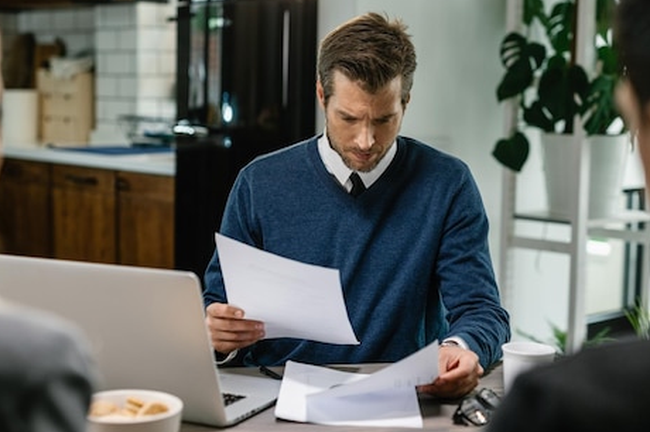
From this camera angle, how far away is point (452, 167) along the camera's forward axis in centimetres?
214

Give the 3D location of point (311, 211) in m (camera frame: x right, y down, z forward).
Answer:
(-0.03, -0.01, 2.11)

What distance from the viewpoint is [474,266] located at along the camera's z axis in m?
2.02

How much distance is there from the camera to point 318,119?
3.66 m

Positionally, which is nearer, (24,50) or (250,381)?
(250,381)

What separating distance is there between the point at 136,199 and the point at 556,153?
176cm

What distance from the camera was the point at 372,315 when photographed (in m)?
2.06

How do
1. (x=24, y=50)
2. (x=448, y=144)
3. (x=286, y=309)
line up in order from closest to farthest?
(x=286, y=309)
(x=448, y=144)
(x=24, y=50)

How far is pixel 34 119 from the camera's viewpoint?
5487mm

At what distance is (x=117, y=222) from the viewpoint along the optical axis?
4.51 meters

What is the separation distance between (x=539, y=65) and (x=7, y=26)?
3.37m

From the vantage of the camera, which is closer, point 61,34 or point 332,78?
point 332,78

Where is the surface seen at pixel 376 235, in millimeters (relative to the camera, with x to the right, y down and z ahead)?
(101, 37, 2095)

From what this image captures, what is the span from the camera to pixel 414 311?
2062 mm

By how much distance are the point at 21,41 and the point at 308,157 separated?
153 inches

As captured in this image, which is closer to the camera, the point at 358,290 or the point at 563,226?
the point at 358,290

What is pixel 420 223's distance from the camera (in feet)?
6.85

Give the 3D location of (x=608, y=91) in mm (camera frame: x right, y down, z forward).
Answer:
(892, -394, 3386)

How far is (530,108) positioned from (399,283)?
165cm

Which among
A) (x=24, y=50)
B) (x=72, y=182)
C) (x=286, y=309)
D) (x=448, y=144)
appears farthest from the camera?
(x=24, y=50)

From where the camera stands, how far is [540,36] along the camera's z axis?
155 inches

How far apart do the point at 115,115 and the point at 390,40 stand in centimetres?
324

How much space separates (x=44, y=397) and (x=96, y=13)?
15.1 feet
